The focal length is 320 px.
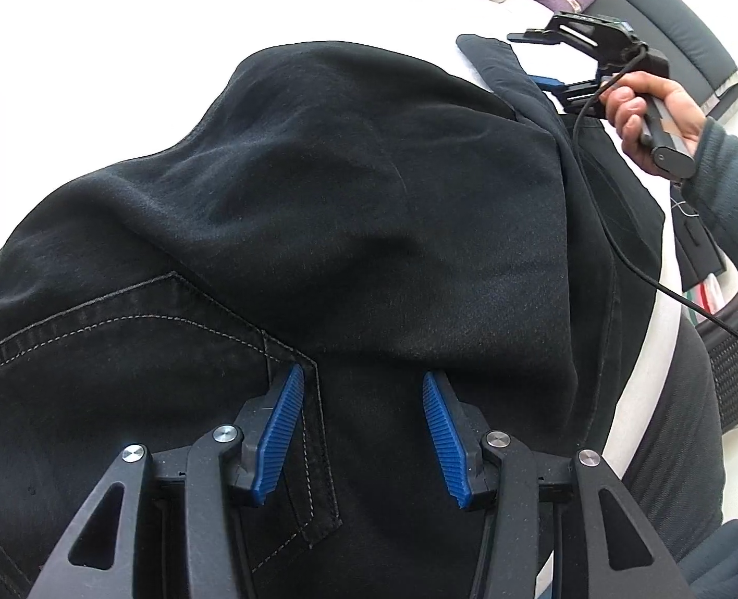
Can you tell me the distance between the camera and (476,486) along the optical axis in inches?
2.54

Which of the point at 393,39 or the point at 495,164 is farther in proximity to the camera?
the point at 393,39

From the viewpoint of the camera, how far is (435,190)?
0.141 metres

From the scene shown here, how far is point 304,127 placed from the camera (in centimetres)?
12.0

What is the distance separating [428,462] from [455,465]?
5.0cm

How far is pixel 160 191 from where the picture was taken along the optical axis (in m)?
0.111

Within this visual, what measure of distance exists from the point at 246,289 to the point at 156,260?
0.139ft

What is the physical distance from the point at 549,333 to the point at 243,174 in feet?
0.442

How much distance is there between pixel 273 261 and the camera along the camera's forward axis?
0.357ft

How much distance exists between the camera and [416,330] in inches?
4.79

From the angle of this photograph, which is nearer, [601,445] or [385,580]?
[385,580]

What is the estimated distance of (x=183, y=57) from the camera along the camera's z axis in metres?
0.166

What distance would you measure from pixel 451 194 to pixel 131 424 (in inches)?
6.56

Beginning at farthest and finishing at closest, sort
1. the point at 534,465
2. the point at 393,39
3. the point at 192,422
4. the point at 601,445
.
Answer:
the point at 393,39
the point at 601,445
the point at 192,422
the point at 534,465

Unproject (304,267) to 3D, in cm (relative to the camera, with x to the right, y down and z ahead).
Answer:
(-2.3, -1.1, 11.3)

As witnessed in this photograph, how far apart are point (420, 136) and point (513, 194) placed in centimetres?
5.5

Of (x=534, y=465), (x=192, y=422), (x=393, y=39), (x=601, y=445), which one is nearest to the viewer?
(x=534, y=465)

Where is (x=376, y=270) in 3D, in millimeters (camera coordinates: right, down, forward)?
(3, -11, 126)

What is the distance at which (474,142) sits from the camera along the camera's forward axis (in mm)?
152

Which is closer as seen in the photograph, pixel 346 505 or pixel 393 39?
pixel 346 505

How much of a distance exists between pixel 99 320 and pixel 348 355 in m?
0.101

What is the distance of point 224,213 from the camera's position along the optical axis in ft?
0.358

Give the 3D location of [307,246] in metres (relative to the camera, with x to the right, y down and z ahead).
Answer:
(-0.022, -0.019, 0.113)
